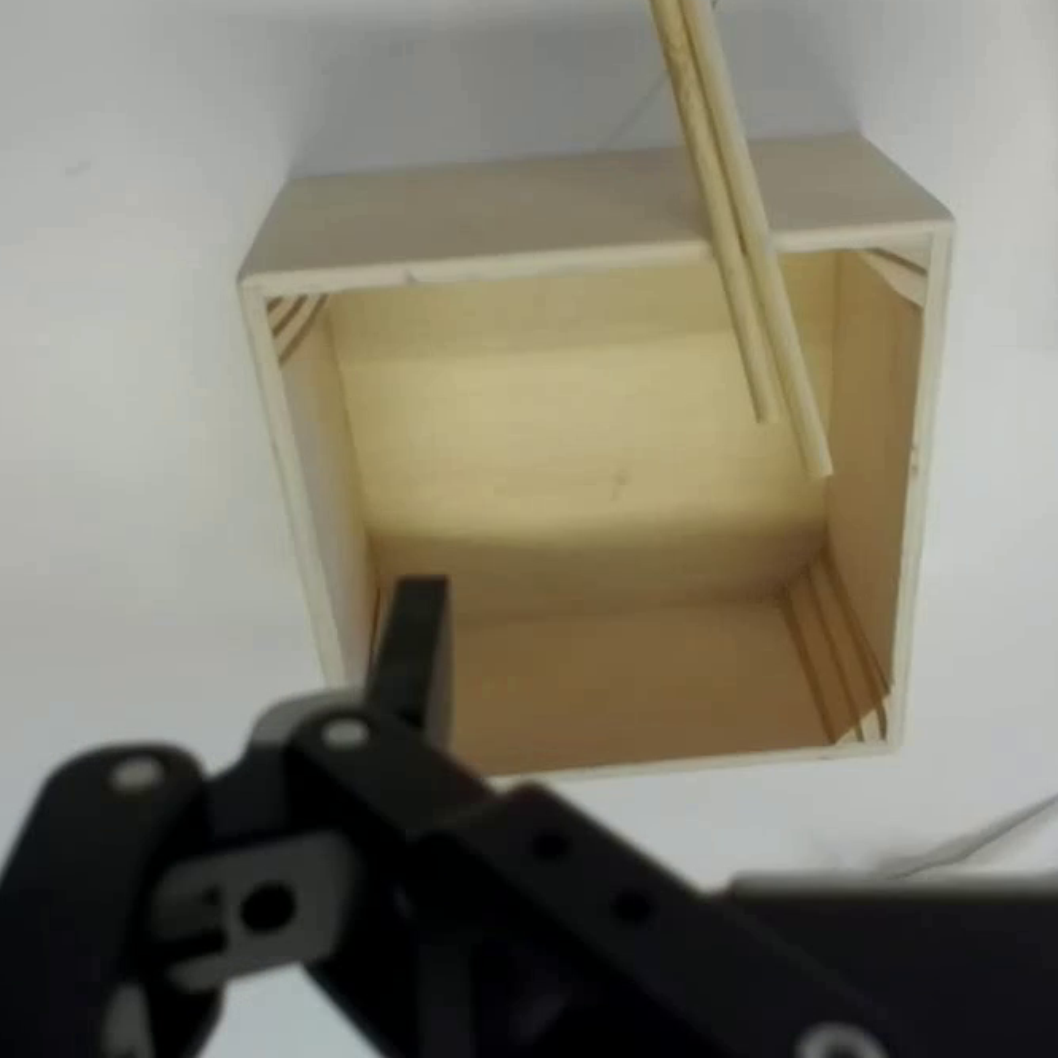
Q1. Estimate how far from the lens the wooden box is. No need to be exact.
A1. About 28 centimetres

